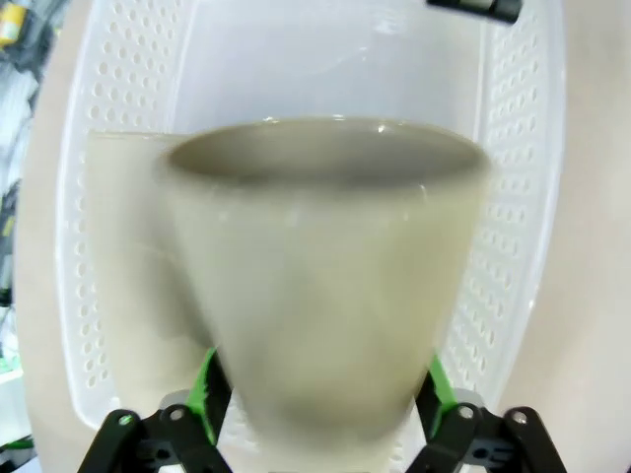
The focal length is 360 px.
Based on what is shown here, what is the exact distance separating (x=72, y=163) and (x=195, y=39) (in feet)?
0.400

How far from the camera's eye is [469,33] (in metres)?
0.169

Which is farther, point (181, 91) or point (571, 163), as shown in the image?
point (181, 91)

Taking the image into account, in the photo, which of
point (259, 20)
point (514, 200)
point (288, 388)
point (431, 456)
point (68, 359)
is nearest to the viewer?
point (431, 456)

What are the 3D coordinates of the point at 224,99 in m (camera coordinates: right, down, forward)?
(-0.057, -0.092, 0.203)

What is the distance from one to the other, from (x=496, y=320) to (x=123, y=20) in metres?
0.231

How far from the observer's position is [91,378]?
6.75 inches

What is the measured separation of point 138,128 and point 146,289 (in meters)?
0.107

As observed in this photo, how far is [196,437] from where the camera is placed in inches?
3.18

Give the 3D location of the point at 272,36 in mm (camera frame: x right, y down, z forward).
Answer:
(-27, -130, 193)

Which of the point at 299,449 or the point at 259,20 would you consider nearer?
the point at 299,449

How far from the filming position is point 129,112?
17.5 centimetres

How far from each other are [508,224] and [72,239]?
20.2 centimetres

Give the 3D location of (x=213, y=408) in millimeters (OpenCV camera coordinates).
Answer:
(-32, 50, 100)

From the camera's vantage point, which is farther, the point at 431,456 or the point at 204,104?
the point at 204,104

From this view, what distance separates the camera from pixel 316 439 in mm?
108

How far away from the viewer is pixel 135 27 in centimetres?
15.5

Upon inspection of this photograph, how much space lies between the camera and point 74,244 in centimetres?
15.4

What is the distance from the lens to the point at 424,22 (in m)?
0.174

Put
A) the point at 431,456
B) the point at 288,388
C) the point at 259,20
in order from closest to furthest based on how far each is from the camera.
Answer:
1. the point at 431,456
2. the point at 288,388
3. the point at 259,20

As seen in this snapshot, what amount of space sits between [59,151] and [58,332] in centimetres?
15.8

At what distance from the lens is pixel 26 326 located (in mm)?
267

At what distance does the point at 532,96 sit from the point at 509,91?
0.098ft
